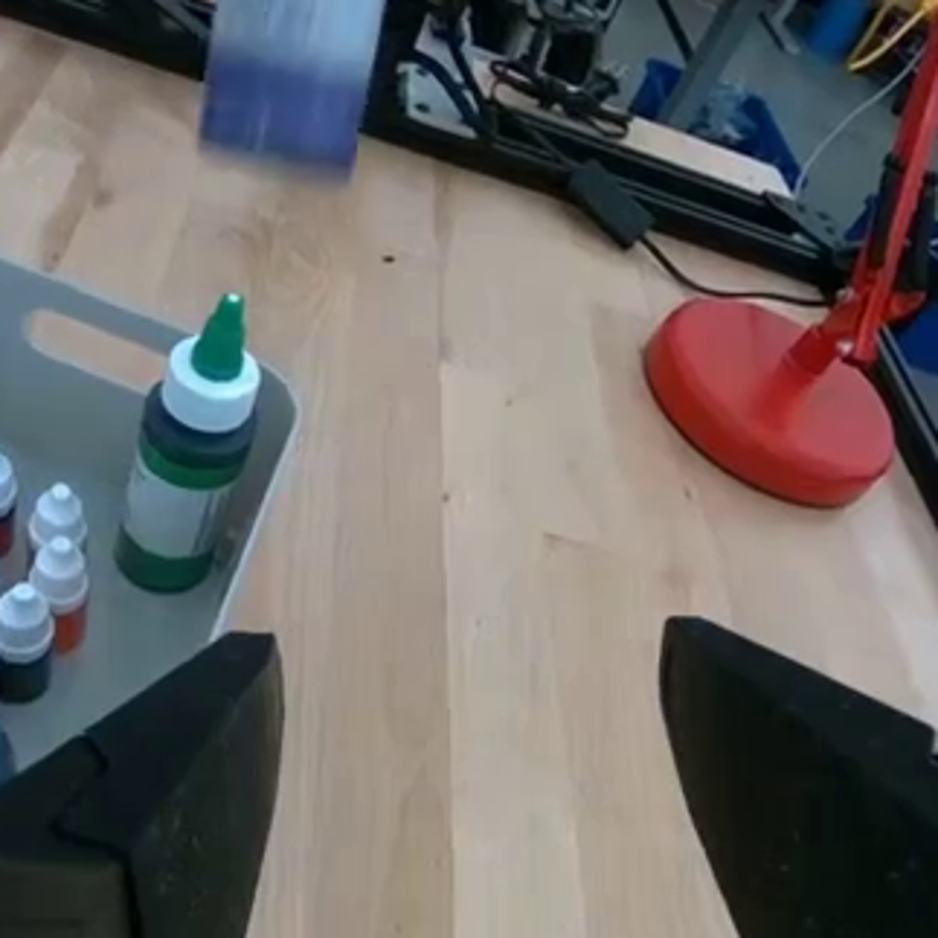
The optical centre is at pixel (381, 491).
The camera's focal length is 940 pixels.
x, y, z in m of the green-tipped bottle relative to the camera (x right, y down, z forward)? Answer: [-0.052, -0.027, 0.267]
